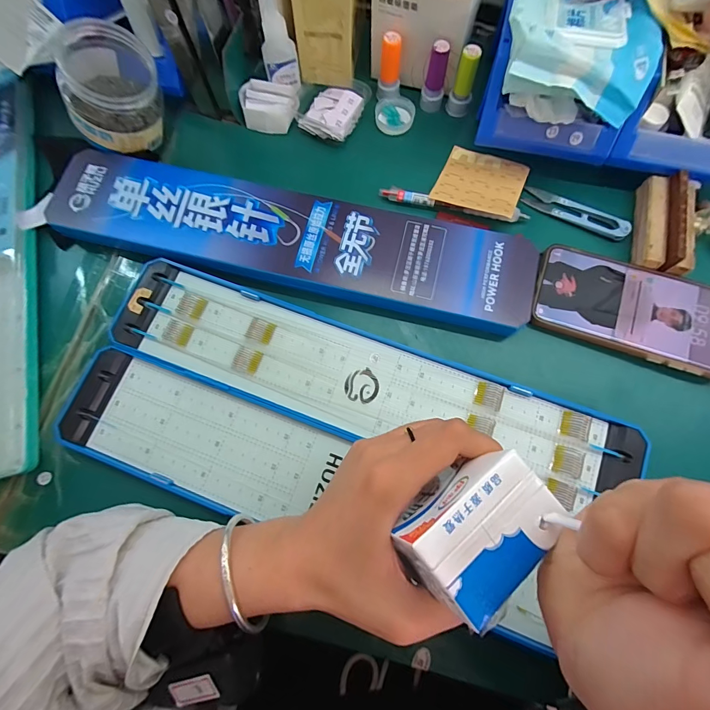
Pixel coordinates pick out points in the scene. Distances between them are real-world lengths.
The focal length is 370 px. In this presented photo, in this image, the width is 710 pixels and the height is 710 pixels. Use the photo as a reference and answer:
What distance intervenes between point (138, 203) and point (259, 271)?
0.453 ft

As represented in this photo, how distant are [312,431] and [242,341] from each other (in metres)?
0.101

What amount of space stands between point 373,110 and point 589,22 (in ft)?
0.645

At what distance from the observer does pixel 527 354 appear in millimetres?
323

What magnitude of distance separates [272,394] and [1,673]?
213 millimetres

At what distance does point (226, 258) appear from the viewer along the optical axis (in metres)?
0.333

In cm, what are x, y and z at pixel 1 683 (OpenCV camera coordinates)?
(-18.2, 16.9, 19.1)

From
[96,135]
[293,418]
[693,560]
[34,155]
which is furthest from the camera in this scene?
[34,155]

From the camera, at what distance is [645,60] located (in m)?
0.279

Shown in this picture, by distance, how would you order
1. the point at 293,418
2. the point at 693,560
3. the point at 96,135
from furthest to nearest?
the point at 96,135 → the point at 293,418 → the point at 693,560

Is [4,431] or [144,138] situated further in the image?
[144,138]

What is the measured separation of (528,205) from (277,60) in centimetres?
29.0

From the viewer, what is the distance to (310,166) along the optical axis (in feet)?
1.375

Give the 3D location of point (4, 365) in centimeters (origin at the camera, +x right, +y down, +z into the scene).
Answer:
(-31.0, 0.9, 32.9)

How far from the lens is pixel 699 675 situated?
9.9 centimetres

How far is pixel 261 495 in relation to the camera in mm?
294

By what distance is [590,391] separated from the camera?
312 mm

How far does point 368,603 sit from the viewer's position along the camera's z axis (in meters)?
0.186

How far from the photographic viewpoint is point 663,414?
308 mm

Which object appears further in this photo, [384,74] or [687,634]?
[384,74]

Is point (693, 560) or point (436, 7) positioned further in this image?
point (436, 7)

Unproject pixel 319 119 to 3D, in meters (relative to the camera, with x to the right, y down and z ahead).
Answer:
(-0.036, -0.243, 0.384)

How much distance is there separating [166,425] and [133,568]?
0.115 metres
